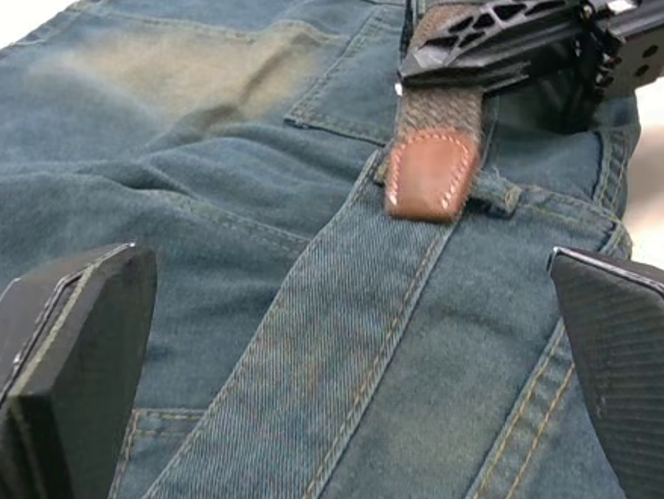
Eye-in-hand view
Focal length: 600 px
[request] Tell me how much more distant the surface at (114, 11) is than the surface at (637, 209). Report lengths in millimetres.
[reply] The surface at (114, 11) is farther by 160 mm.
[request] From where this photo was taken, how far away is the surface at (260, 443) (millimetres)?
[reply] The camera is 187 mm from the surface at (260, 443).
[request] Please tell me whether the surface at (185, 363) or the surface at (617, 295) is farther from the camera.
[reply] The surface at (185, 363) is deeper.
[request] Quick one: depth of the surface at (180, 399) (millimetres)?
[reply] Around 201 mm.
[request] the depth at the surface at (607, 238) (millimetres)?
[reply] Roughly 234 mm from the viewpoint.
